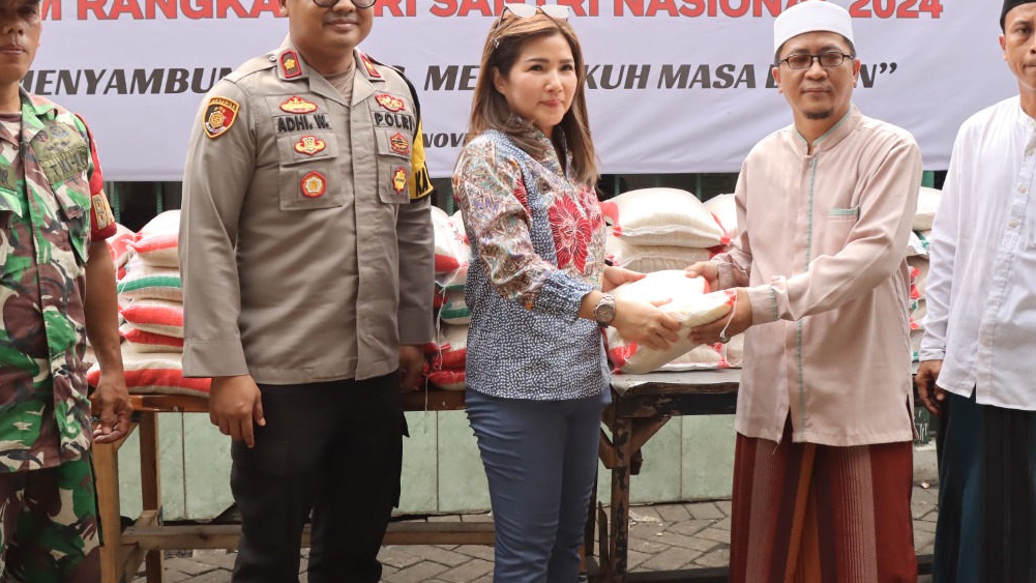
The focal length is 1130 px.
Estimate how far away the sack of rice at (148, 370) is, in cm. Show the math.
Opposite edges: (92, 364), (210, 384)
Physical size ≈ 33.8 cm
Size in pixels = √((210 - 92)² + (384 - 364)²) = 120 px
Distance from the camera = focal length · physical size / size in pixels = 1130 · 33.8 / 120 = 318.3 cm
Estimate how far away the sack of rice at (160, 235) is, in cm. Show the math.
Opposite edges: (167, 210), (167, 267)
Physical size ≈ 16.7 cm
Size in pixels = 267 - 210 = 57 px
Distance from the camera = focal length · physical size / size in pixels = 1130 · 16.7 / 57 = 331.1 cm
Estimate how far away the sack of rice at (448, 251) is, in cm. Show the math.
Opposite edges: (439, 208), (446, 287)
Physical size ≈ 23.1 cm
Size in pixels = √((446 - 439)² + (287 - 208)²) = 79 px
Distance from the camera = focal length · physical size / size in pixels = 1130 · 23.1 / 79 = 330.4 cm
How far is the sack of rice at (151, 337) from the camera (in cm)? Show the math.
Opposite edges: (120, 330), (182, 347)
Physical size ≈ 18.6 cm
Size in pixels = √((182 - 120)² + (347 - 330)²) = 64 px
Distance from the camera = focal length · physical size / size in pixels = 1130 · 18.6 / 64 = 328.4 cm
